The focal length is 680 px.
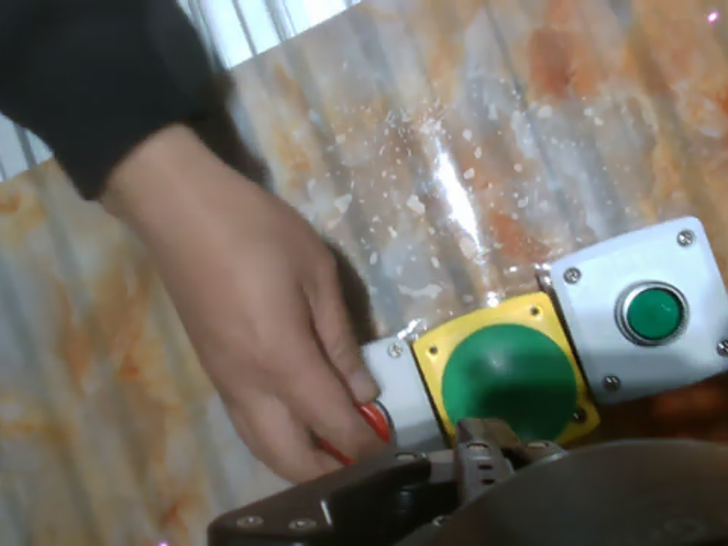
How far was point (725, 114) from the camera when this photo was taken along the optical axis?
376mm

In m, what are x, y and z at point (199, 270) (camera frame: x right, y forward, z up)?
(-0.070, 0.293, 0.001)

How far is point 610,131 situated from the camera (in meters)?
0.384

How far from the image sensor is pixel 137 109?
0.950 ft

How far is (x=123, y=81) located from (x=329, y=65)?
0.151 metres

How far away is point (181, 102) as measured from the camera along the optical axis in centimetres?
30.3

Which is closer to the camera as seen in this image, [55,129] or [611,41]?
[55,129]

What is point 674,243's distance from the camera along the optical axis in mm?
311

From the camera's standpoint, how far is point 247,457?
1.367ft

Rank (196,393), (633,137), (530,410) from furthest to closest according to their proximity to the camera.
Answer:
1. (196,393)
2. (633,137)
3. (530,410)

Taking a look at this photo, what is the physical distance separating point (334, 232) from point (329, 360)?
11.2 centimetres

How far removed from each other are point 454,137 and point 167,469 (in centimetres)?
26.6

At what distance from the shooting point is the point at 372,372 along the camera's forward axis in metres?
0.336

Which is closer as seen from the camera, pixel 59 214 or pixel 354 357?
pixel 354 357

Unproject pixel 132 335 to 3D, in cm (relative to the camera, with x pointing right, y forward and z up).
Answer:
(-14.4, 42.8, -3.9)

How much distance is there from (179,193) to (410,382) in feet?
0.458

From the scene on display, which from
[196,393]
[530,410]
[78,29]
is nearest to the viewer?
[78,29]

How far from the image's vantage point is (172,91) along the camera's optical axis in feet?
0.984

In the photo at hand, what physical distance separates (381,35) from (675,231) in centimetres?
20.0

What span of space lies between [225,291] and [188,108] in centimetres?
8.5

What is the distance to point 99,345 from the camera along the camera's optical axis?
0.431 meters

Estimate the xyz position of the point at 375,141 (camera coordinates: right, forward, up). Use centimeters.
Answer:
(0.7, 40.4, 7.7)
